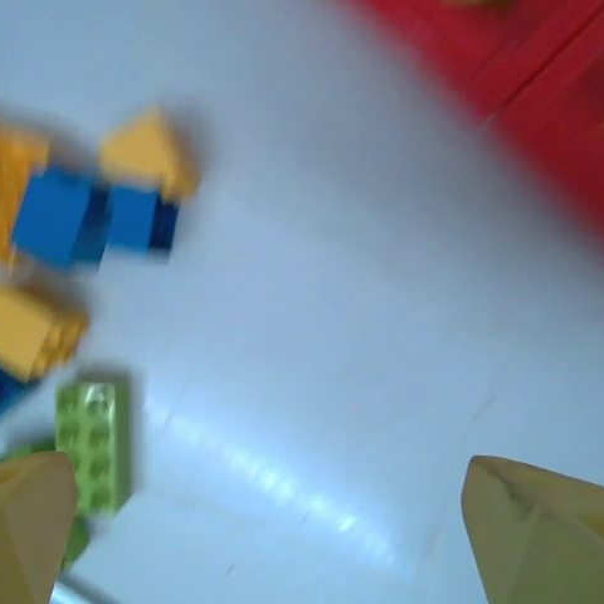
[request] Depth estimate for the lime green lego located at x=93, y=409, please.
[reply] Roughly 24.2 centimetres.
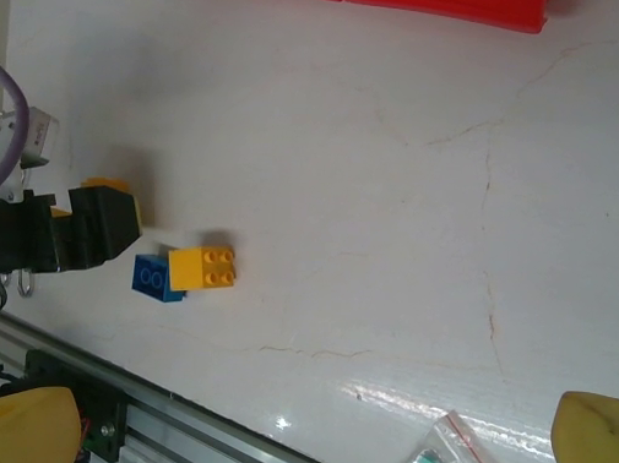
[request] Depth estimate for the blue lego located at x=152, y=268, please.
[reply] Roughly 40.9 centimetres.
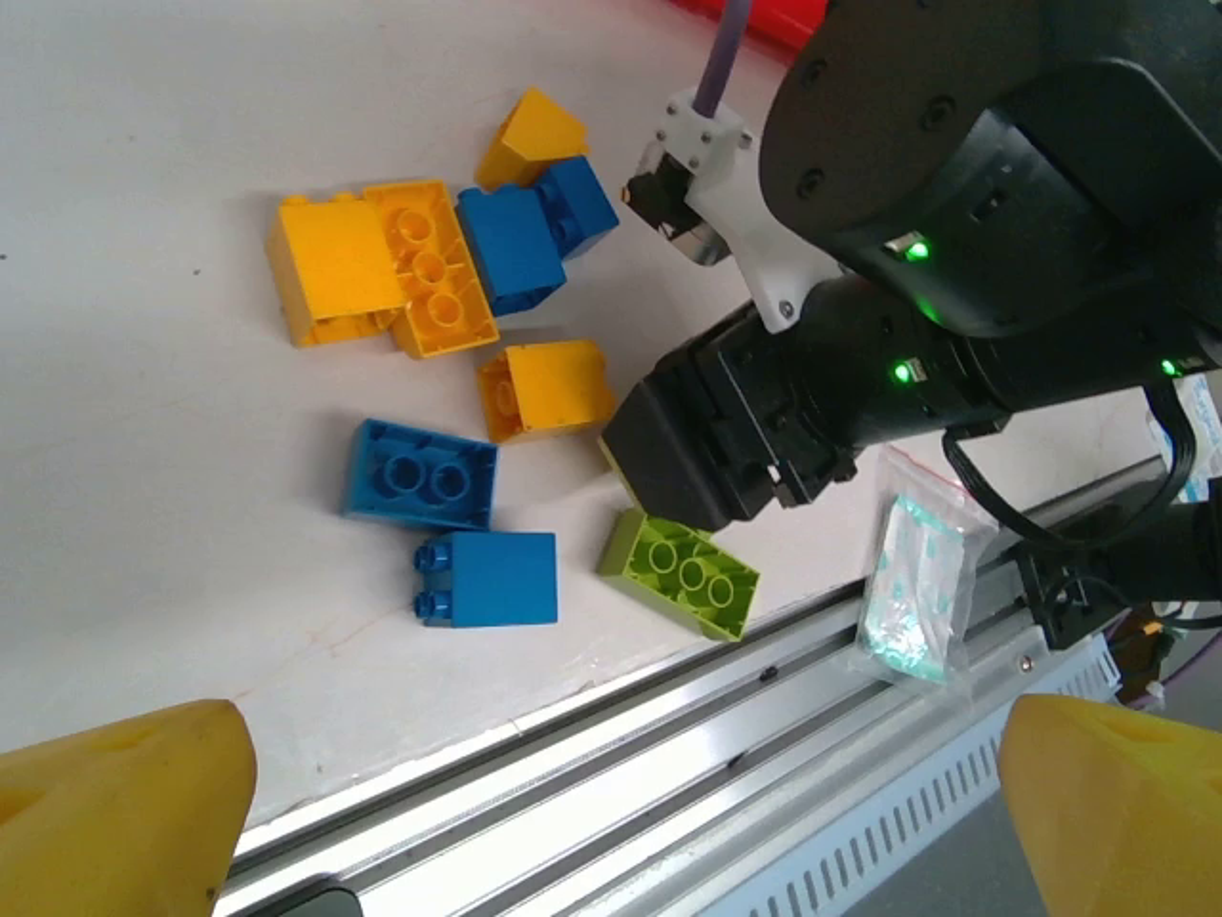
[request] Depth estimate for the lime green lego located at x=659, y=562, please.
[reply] Roughly 30.8 centimetres.
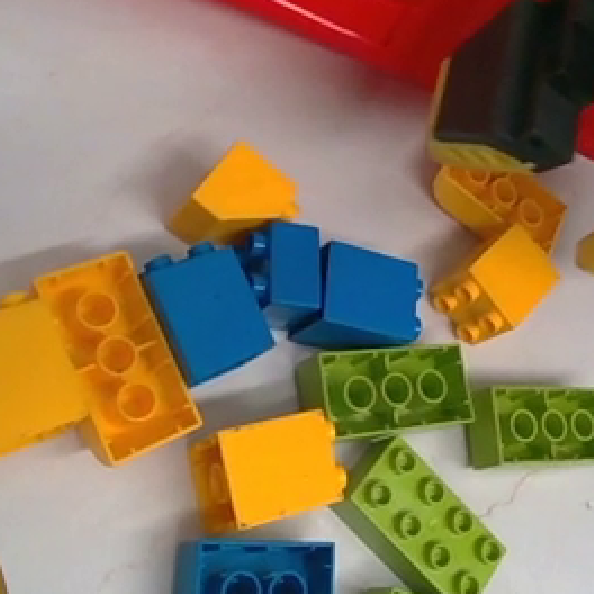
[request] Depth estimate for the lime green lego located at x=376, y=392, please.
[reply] Roughly 32.8 centimetres.
